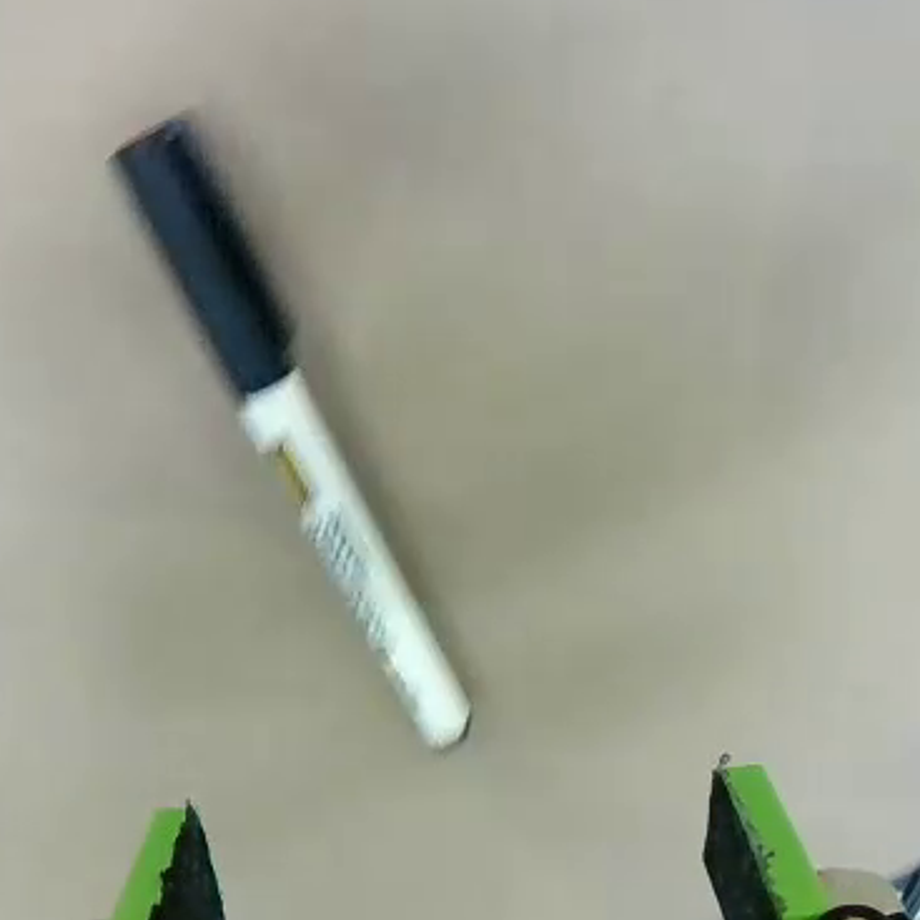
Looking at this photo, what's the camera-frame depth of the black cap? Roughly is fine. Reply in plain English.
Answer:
15 cm, roughly.
